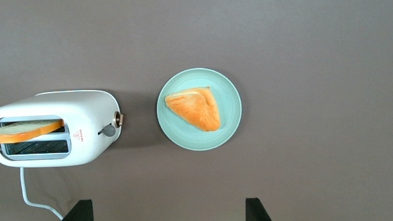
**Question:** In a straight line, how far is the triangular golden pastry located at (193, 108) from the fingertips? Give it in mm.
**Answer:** About 433mm from the triangular golden pastry located at (193, 108).

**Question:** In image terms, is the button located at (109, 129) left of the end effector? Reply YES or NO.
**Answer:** YES

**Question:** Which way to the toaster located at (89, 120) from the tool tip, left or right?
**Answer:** It's left for the toaster located at (89, 120).

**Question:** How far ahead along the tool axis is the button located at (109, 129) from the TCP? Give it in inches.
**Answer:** 14in ahead.

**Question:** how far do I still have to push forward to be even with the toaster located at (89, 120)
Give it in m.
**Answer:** 0.33m from the fingertips.

